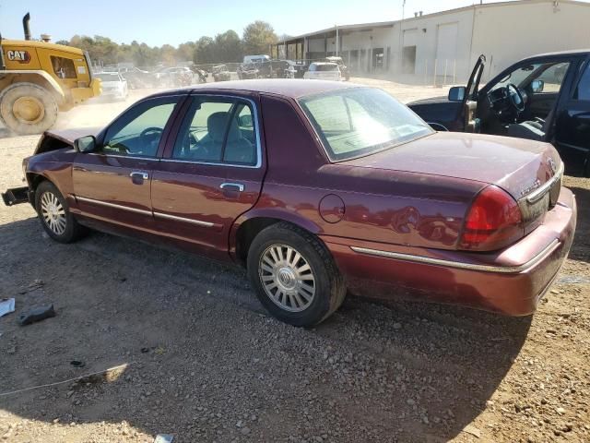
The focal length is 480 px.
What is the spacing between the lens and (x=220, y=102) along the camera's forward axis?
3.65m

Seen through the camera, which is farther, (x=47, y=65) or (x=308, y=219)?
(x=47, y=65)

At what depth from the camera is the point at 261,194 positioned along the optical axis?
3.21 meters

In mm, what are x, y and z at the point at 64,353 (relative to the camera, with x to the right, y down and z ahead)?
(-1534, 876, 3225)

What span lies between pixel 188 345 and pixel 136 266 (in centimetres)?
156

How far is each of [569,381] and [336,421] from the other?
1.32 m

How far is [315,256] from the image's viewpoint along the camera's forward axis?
9.98 feet

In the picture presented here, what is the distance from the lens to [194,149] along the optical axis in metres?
3.73

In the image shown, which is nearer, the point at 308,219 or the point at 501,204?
the point at 501,204

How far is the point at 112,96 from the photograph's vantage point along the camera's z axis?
874 inches

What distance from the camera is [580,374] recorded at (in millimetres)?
2732

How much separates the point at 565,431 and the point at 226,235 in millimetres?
2338

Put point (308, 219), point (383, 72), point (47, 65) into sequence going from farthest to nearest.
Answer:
point (383, 72), point (47, 65), point (308, 219)

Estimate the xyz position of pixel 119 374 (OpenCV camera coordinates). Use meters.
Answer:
(-1.08, 0.94, 2.97)

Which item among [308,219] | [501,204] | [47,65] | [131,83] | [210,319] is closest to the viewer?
[501,204]

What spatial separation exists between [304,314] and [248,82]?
6.29 feet

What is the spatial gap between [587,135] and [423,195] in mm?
3724

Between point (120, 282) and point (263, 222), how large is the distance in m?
1.64

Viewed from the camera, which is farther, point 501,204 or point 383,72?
point 383,72

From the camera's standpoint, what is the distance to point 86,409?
106 inches

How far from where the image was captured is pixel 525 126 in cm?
585

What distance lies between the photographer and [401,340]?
315cm

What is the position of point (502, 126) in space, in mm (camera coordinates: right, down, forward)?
(2781, -1264, 6469)
